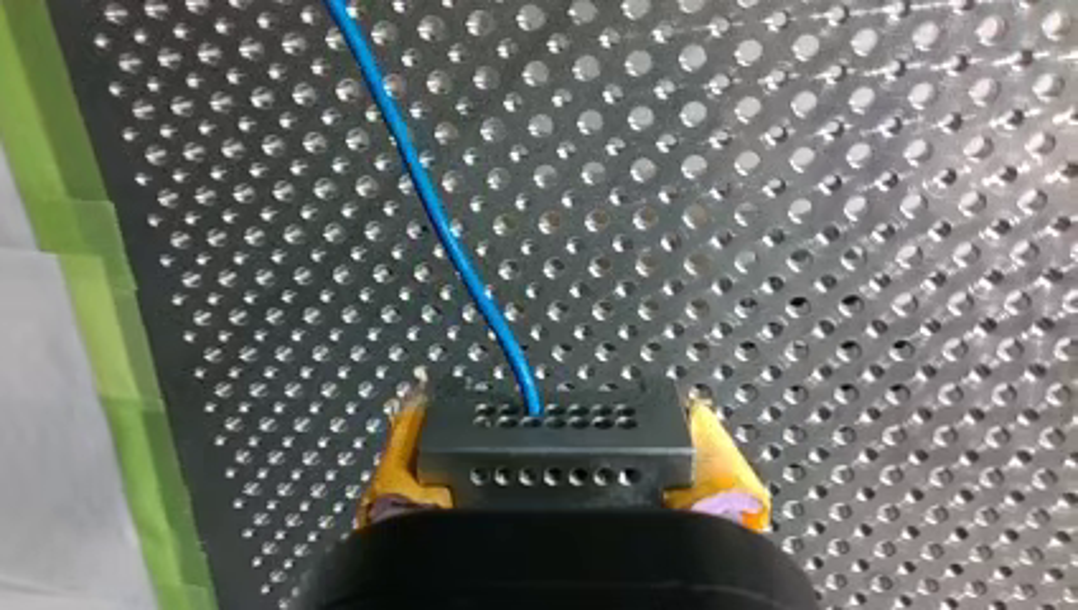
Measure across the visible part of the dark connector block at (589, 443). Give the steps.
Real size ≈ 4.1 cm
Edge pixels: (418, 441), (690, 445)
Size in the image = √((690 - 418)² + (445 - 441)²) = 272 px
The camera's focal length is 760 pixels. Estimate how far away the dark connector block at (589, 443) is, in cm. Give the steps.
Distance from the camera = focal length × real size / size in the image = 760 × 4.1 / 272 = 11.5 cm
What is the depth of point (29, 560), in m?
0.490
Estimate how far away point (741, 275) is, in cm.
31.4
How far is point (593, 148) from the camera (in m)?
0.306
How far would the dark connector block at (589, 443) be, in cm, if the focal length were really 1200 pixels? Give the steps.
Distance from the camera = focal length × real size / size in the image = 1200 × 4.1 / 272 = 18.1 cm
